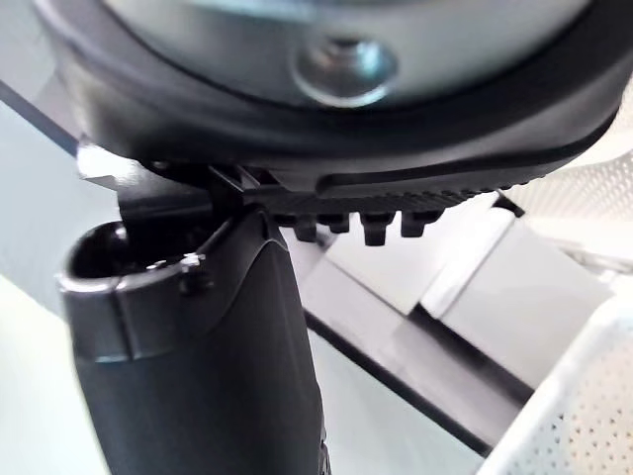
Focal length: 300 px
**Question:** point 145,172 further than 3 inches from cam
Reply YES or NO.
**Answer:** NO

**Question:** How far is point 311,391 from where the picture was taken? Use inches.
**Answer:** 3.3 inches

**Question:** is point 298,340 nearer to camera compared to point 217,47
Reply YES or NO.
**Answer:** NO

